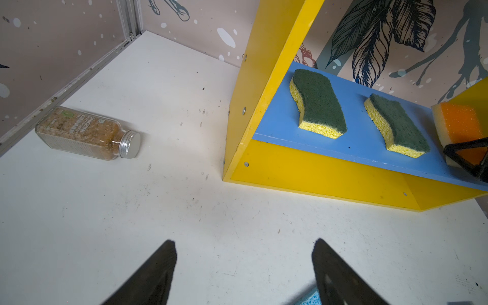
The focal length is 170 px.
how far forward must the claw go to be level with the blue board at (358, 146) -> ~17.4 cm
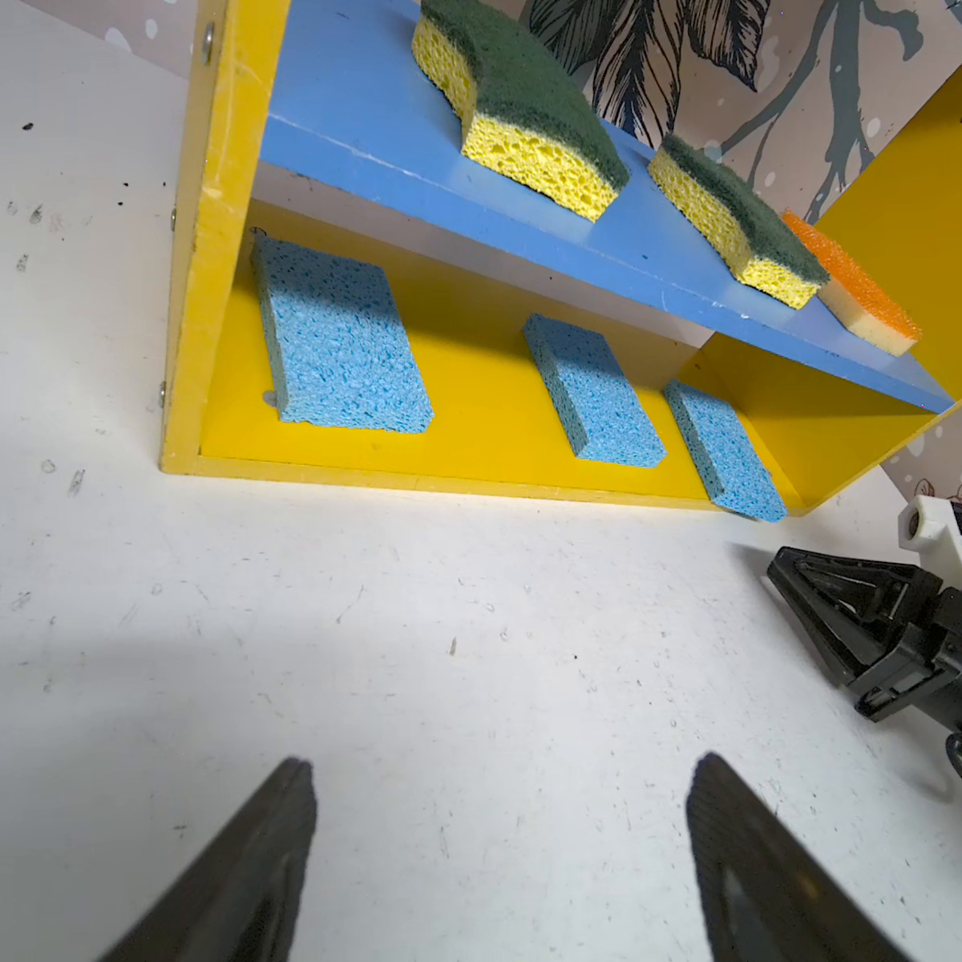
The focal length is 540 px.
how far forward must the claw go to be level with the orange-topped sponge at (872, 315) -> ~29.2 cm
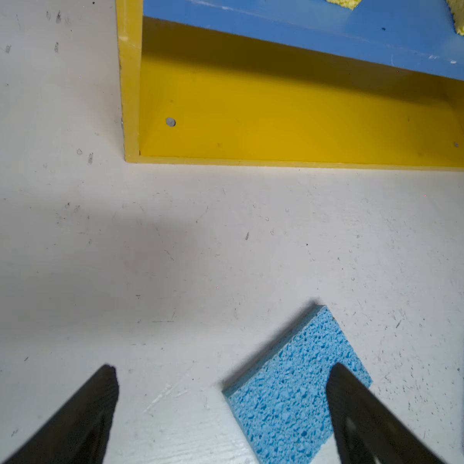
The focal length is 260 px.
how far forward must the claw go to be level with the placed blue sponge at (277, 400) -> ~6.7 cm
